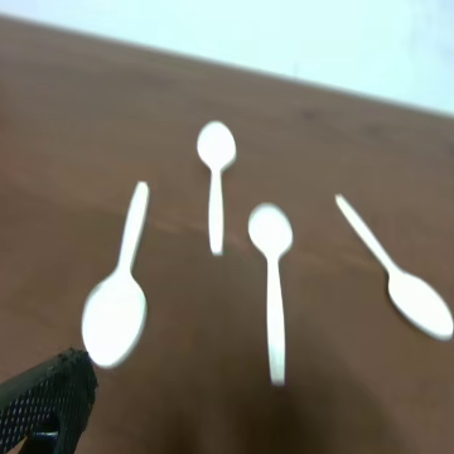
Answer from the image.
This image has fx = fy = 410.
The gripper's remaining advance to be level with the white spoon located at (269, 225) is 24.8cm.
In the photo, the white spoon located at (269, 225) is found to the left of the gripper.
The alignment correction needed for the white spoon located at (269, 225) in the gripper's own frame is 1.0cm left and 8.2cm down.
